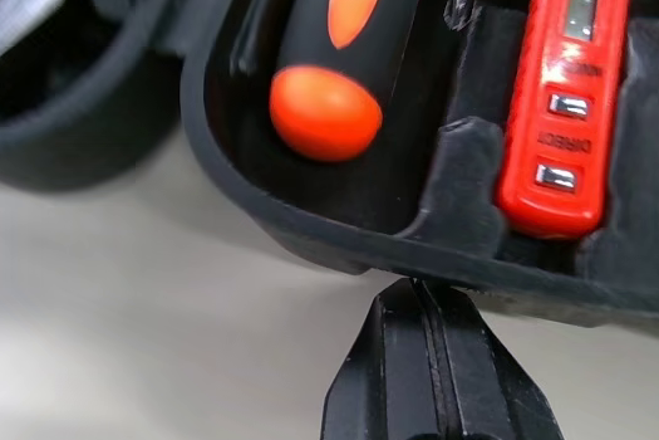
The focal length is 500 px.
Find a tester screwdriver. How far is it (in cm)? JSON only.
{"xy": [349, 23], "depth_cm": 9.7}
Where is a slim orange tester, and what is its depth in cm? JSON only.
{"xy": [550, 195], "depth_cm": 9.0}
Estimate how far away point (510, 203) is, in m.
0.091
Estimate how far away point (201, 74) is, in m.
0.087
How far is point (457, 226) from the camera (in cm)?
8.8
